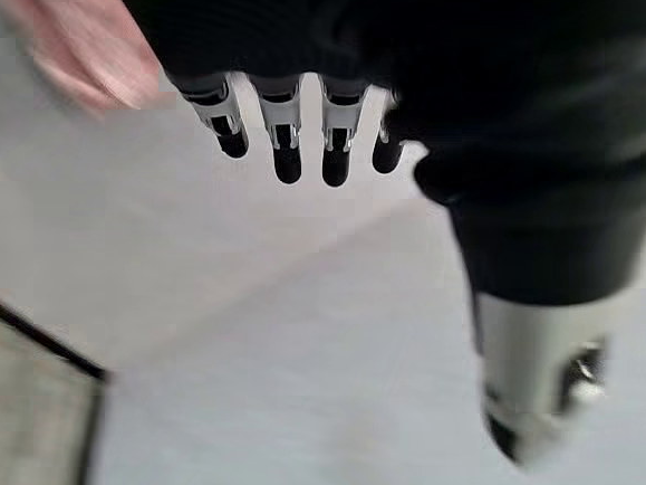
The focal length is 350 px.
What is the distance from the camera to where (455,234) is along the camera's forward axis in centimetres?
8.3

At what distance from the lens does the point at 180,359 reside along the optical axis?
39.33 inches

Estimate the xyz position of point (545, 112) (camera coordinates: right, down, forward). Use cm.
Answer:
(3.4, -2.0, 5.4)

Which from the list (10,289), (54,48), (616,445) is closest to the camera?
(616,445)

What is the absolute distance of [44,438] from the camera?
831 mm

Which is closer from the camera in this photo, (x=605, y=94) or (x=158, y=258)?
(x=605, y=94)

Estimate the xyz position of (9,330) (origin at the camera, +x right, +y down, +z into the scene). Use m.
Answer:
(-0.812, 0.228, 0.903)

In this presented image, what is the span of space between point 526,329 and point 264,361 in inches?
34.68

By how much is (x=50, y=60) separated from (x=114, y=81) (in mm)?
137

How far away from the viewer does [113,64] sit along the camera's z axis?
67.0 cm

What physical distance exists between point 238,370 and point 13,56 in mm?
810

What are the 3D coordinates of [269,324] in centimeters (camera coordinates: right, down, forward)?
(-15.3, 23.4, 98.6)

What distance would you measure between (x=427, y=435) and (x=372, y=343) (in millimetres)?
237

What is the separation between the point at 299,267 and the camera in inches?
42.55

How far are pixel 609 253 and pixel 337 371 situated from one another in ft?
2.598

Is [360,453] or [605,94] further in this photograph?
[360,453]

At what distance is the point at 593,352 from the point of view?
0.266ft

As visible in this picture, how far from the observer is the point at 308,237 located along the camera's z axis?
103.8 cm

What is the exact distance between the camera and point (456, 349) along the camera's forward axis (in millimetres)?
745

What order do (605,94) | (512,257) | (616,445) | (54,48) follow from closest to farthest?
(605,94), (512,257), (616,445), (54,48)

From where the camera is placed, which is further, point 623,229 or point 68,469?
point 68,469

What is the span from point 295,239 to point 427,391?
0.543m

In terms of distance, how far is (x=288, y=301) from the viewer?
1036mm
